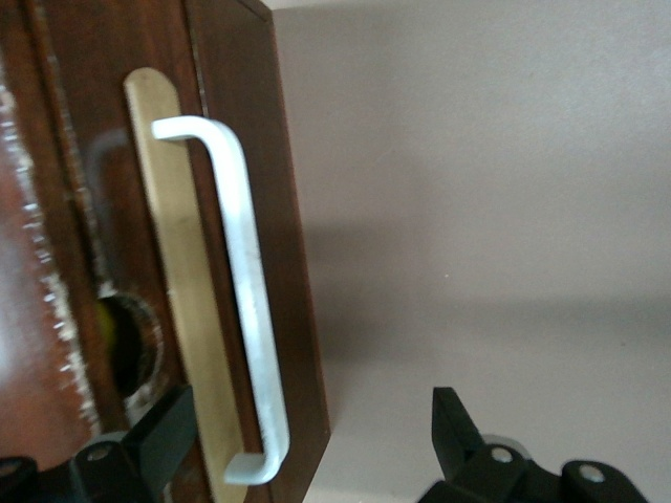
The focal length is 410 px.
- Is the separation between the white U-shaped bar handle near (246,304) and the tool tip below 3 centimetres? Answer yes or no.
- No
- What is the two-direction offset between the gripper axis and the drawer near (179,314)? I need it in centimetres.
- Left by 5.5 centimetres, then up by 3.8 centimetres
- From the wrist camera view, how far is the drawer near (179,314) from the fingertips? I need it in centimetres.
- 6.7 centimetres
